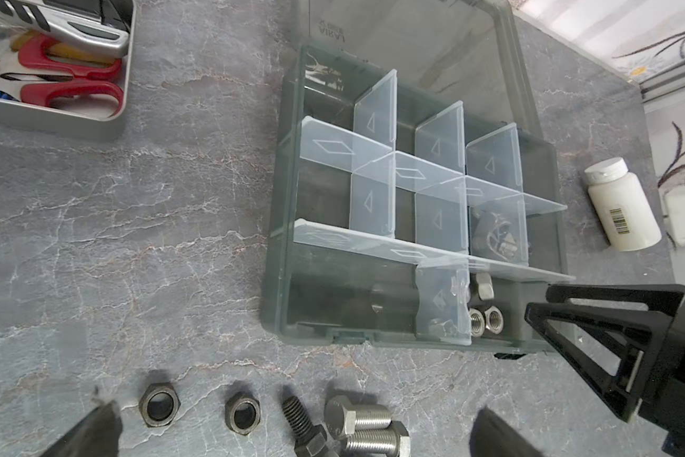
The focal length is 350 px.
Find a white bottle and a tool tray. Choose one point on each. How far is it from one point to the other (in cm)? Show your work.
White bottle: pixel (622, 206), depth ≈ 43.7 cm
Tool tray: pixel (83, 126), depth ≈ 20.4 cm
Difference in the image plane ≈ 53.2 cm
Depth difference = 43.7 - 20.4 = 23.3 cm
Total distance = √(difference in the image plane² + depth difference²) = √(53.2² + 23.3²) = 58.1 cm
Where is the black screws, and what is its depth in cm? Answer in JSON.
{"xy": [302, 424], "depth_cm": 23.5}
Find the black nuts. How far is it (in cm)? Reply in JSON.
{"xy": [160, 406], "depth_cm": 21.2}
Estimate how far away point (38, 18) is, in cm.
20.1
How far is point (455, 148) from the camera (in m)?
0.295
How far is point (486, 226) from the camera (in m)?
0.339
